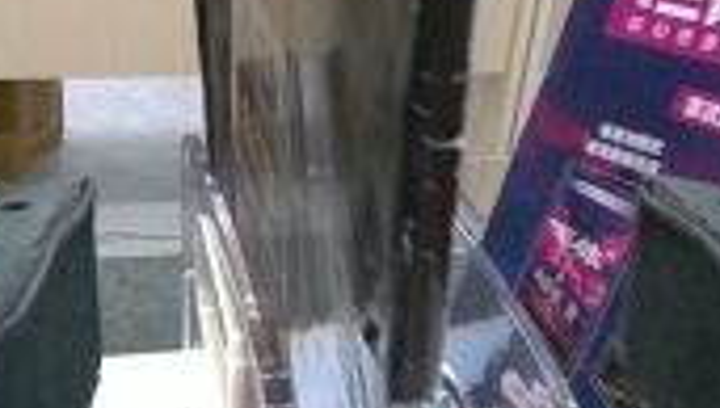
- camera-to-spot at pixel (111,44) distance: 4.9 ft
- camera-to-spot at pixel (557,405) distance: 0.8 ft
- camera-to-spot at pixel (115,233) distance: 5.7 ft
- camera-to-spot at pixel (52,170) distance: 6.3 ft
- camera-to-spot at pixel (132,204) distance: 6.0 ft
